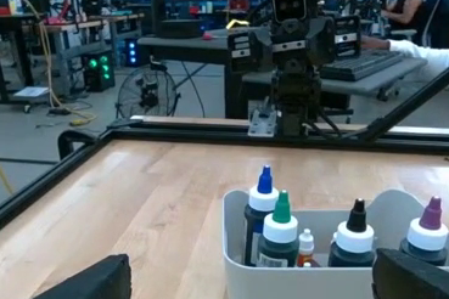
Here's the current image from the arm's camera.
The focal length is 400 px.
(1) Looking at this photo, what's the depth of the blue-labelled bottle at <353, 254>?
Solution: I'd estimate 29.8 centimetres.
(2) Does the blue-labelled bottle at <353, 254> fit in 1 centimetre of space side to side?
Solution: No
(3) What is the longest measurement of the blue-labelled bottle at <353, 254>?
Solution: Around 4.3 centimetres, longest side.
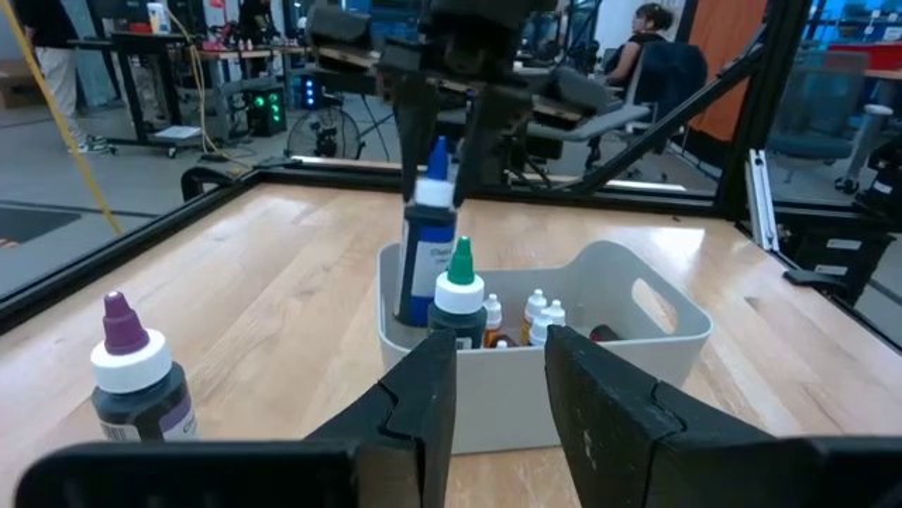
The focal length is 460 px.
(4) Looking at this photo, what's the depth of the white bin?
Solution: I'd estimate 24.7 centimetres.
(5) Does the blue-topped bottle at <430, 216> fit in 6 centimetres of space side to side?
Solution: Yes
(6) What is the longest measurement of the blue-topped bottle at <430, 216>?
Solution: Around 11.9 centimetres, longest side.
